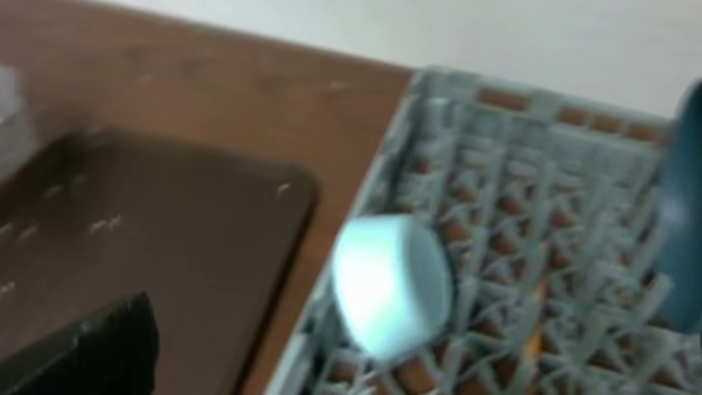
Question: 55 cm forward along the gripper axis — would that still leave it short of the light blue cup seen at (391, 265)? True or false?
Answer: False.

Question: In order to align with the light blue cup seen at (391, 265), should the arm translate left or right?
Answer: Left.

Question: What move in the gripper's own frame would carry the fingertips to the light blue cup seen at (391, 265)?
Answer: 3.1 cm to the left; 17.4 cm down; 24.3 cm forward.

